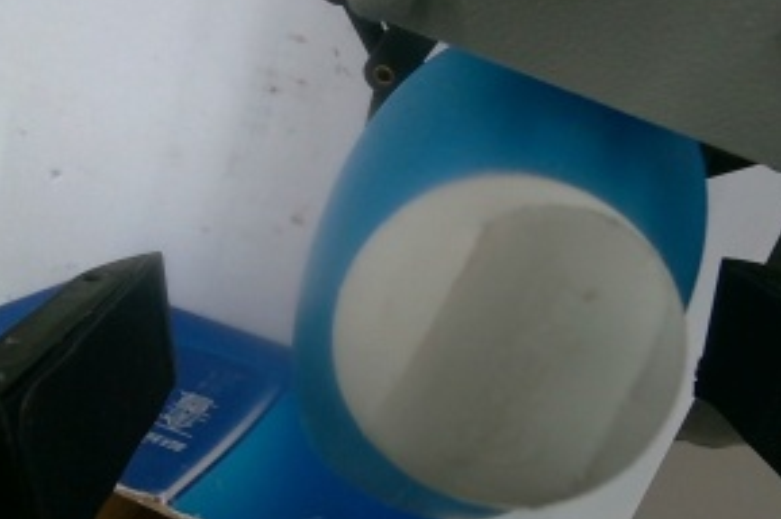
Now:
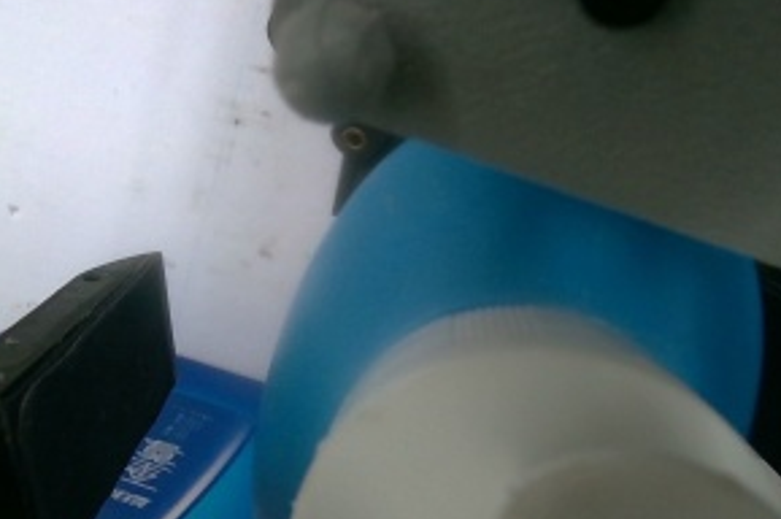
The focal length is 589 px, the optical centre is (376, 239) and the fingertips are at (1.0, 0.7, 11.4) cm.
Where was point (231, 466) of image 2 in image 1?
[262, 419]
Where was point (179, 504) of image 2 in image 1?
[214, 451]
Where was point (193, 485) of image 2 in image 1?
[226, 435]
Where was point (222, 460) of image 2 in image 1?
[254, 415]
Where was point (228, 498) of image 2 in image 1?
[260, 449]
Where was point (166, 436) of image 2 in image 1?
[200, 390]
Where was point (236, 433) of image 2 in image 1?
[267, 392]
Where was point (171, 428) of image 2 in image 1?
[205, 383]
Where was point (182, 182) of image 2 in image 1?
[218, 149]
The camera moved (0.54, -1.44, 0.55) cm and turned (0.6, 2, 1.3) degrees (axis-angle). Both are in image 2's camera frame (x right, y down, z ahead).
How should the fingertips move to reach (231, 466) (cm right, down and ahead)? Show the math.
Same point in image 1: (262, 419)
Lens distortion: small
Corrected for the turn = (262, 419) rotated by (-0.6, -2, -1.3) degrees = (244, 430)
Parallax in y = 430 - 466 = -36 px
Pixels from centre = 430 - 239 = 191 px
Depth = (focal length * move down - pixels from centre * move ahead) / parallax = (589 * (-1.44) - 191 * 0.55) / (-36) = (-848.16 - 105.05) / (-36) = -953.21 / (-36) = 26.5 cm
Right of the camera = (x - centre x) * depth / focal length = (231 - 376) * 26.5 / 589 = -6.5 cm
Down from the camera = (y - centre y) * depth / focal length = (466 - 239) * 26.5 / 589 = 10.2 cm
Offset = (right, down, depth) - fingertips = (-6.5, 10.2, 26.5) - (1.0, 0.7, 11.4) = (-7.5, 9.5, 15.1) cm
Would closing now pinch that exact spot? no
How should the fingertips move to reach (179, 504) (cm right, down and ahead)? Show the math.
Same point in image 1: (214, 451)
Lens distortion: small
Corrected for the turn = (214, 451) rotated by (-0.6, -2, -1.3) degrees = (196, 464)
Parallax in y = 464 - 504 = -40 px
Pixels from centre = 464 - 239 = 225 px
Depth = (focal length * move down - pixels from centre * move ahead) / parallax = (589 * (-1.44) - 225 * 0.55) / (-40) = (-848.16 - 123.75) / (-40) = -971.91 / (-40) = 24.3 cm
Right of the camera = (x - centre x) * depth / focal length = (179 - 376) * 24.3 / 589 = -8.1 cm
Down from the camera = (y - centre y) * depth / focal length = (504 - 239) * 24.3 / 589 = 10.9 cm
Offset = (right, down, depth) - fingertips = (-8.1, 10.9, 24.3) - (1.0, 0.7, 11.4) = (-9.1, 10.2, 12.9) cm
Would closing now pinch that exact spot? no
